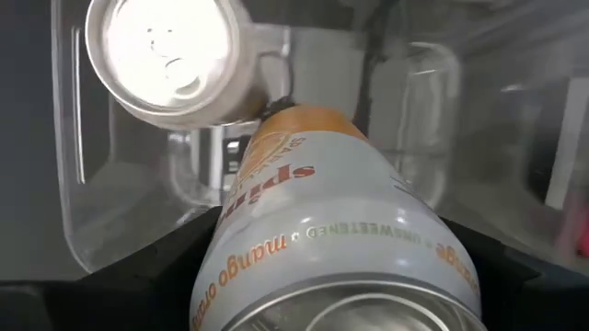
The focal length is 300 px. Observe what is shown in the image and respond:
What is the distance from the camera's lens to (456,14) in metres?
0.254

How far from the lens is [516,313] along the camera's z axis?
0.203 ft

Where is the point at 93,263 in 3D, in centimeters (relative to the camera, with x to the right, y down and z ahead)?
(-18.3, 8.6, 26.5)

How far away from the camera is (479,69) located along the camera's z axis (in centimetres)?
26.9

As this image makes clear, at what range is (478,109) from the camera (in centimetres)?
27.3

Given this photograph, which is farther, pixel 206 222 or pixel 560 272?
pixel 206 222

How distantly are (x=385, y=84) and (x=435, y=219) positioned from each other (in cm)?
22.1

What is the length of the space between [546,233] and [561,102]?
0.128 metres

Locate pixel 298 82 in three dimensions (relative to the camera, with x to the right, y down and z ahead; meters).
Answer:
(0.001, -0.075, 0.259)

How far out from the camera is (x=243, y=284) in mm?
58

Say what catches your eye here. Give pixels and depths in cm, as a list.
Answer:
- orange soda can (331,211): 6.2 cm
- silver-topped can (170,55): 12.5 cm

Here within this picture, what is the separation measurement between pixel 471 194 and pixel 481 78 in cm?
10.8

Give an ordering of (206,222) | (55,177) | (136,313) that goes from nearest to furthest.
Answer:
(136,313)
(206,222)
(55,177)

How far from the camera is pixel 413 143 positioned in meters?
0.272

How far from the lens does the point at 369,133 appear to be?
268 mm

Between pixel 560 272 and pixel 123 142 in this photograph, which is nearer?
pixel 560 272

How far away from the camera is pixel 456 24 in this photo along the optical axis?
0.258 metres

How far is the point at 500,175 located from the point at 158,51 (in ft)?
0.993
